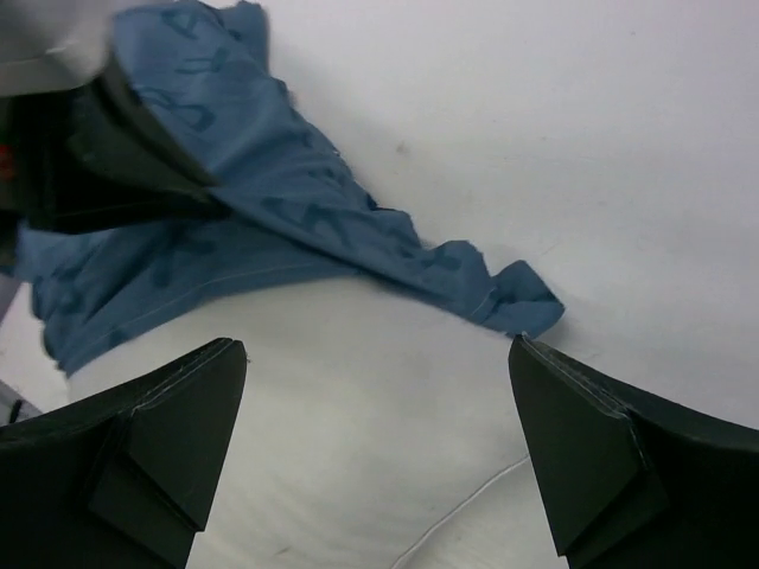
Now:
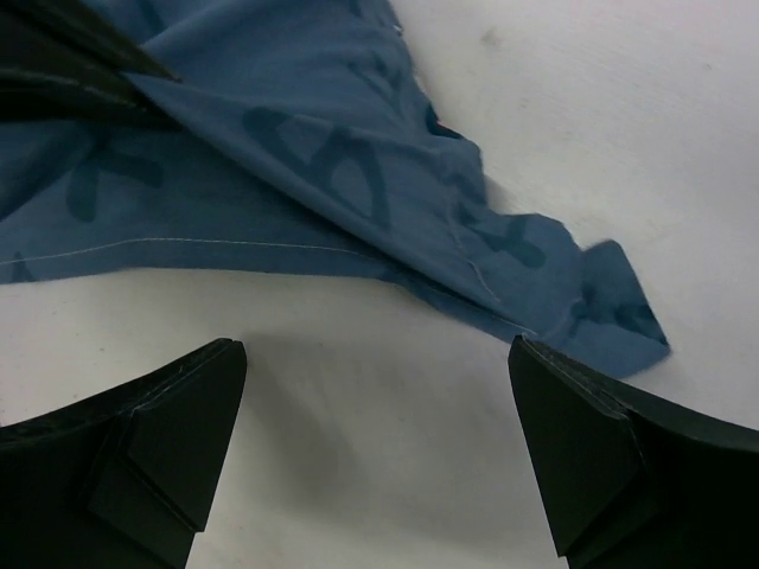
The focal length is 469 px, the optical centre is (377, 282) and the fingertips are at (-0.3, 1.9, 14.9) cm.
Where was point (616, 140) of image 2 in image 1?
[502, 193]
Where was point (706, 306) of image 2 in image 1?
[594, 285]
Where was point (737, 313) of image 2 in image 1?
[617, 285]
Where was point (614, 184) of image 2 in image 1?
[508, 221]
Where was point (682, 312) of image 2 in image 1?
[575, 291]
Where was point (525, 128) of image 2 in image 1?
[439, 199]
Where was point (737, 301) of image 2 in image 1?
[614, 277]
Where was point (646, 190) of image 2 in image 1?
[531, 220]
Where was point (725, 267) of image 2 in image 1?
[598, 257]
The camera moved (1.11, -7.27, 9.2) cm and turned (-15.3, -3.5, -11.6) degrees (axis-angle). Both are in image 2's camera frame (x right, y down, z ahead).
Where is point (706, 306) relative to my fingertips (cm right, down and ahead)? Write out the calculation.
Match in image 1: (594, 285)
Lens distortion: small
Without the rotation = (594, 285) rotated by (15.3, 3.5, 11.6) degrees = (643, 206)
Parallax in y = 206 - 306 = -100 px
Pixels from centre = 206 - 282 = -76 px
Depth = (focal length × move down - pixels from centre × move ahead) / parallax = (469 × (-7.27) - (-76) × 9.2) / (-100) = (-3409.63 - (-699.2)) / (-100) = -2710.43 / (-100) = 27.1 cm
Right of the camera ≈ 19.3 cm
Down from the camera ≈ 1.4 cm
From the fingertips = (right, down, depth) - fingertips = (19.3, 1.4, 27.1) - (-0.3, 1.9, 14.9) = (19.6, -0.5, 12.2) cm
Between the fingers? no
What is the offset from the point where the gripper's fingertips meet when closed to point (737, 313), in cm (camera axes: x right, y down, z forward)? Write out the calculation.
Match in image 1: (617, 285)
Lens distortion: small
Without the rotation = (617, 285) rotated by (15.3, 3.5, 11.6) degrees = (667, 211)
Parallax in y = 211 - 313 = -102 px
Pixels from centre = 211 - 282 = -71 px
Depth = (focal length × move down - pixels from centre × move ahead) / parallax = (469 × (-7.27) - (-71) × 9.2) / (-102) = (-3409.63 - (-653.2)) / (-102) = -2756.43 / (-102) = 27.0 cm
Right of the camera ≈ 21.0 cm
Down from the camera ≈ 1.8 cm
From the fingertips = (right, down, depth) - fingertips = (21.0, 1.8, 27.0) - (-0.3, 1.9, 14.9) = (21.3, -0.1, 12.1) cm
Between the fingers? no
